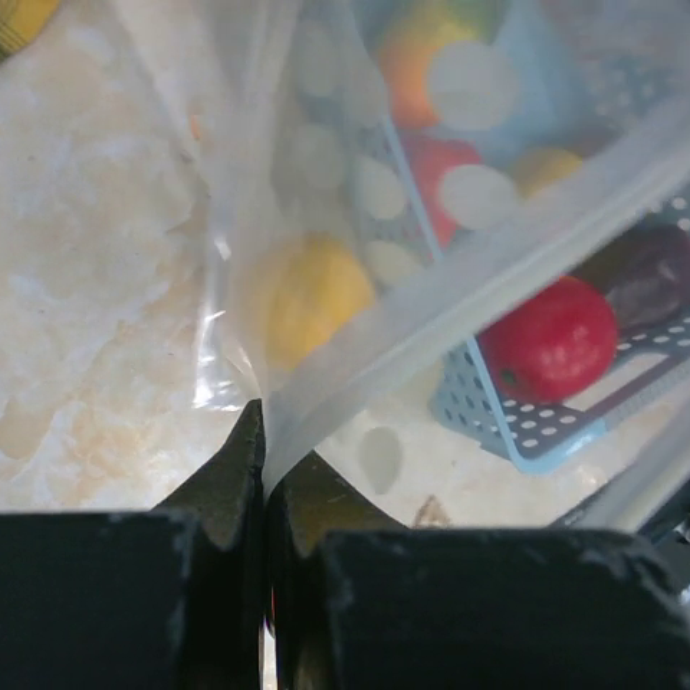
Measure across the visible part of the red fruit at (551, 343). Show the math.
Physical size: about 6.1 cm
Edge pixels: (524, 303), (583, 390)
Size in the image = sqrt((583 - 524)^2 + (390 - 303)^2) = 105 px
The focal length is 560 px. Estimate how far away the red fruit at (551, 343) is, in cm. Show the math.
Distance = focal length * physical size / size in the image = 560 * 6.1 / 105 = 32.5 cm
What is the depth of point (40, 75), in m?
0.29
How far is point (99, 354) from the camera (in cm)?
31.0
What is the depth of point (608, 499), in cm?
43.2
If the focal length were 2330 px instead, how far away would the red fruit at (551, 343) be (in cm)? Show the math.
Distance = focal length * physical size / size in the image = 2330 * 6.1 / 105 = 135.4 cm
